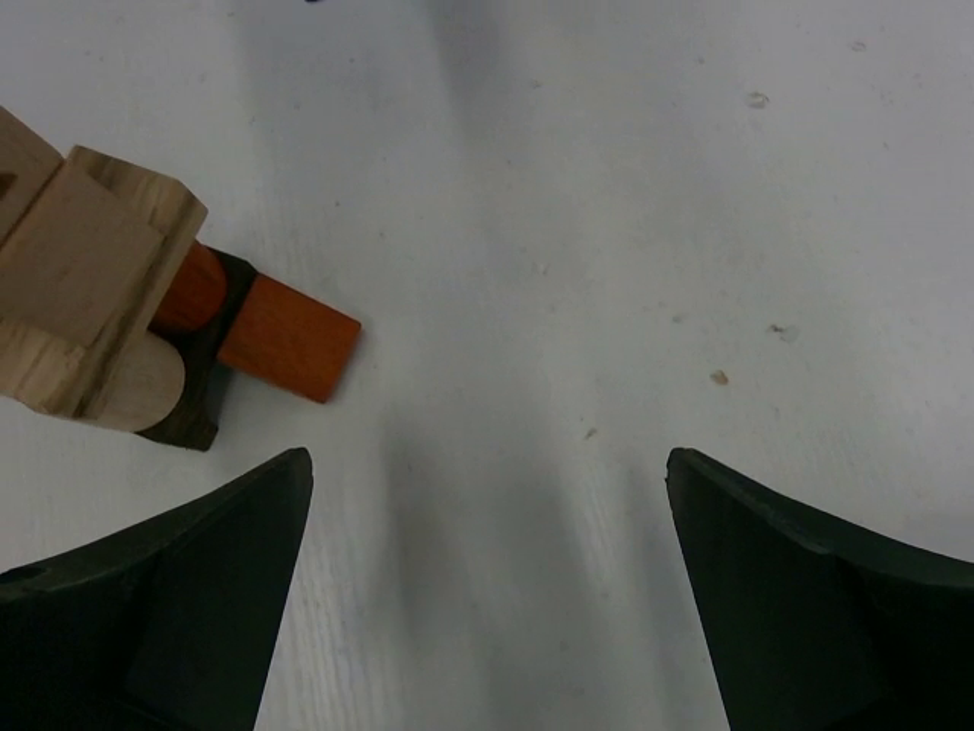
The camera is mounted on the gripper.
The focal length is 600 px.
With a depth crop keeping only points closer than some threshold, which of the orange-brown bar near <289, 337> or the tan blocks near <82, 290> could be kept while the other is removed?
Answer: the tan blocks
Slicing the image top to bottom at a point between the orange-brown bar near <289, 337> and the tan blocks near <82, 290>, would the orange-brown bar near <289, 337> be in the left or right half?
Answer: right
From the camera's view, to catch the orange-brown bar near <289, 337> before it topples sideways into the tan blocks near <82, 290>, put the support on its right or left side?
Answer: left
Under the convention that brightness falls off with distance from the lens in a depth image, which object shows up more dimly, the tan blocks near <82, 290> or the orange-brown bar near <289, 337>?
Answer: the orange-brown bar
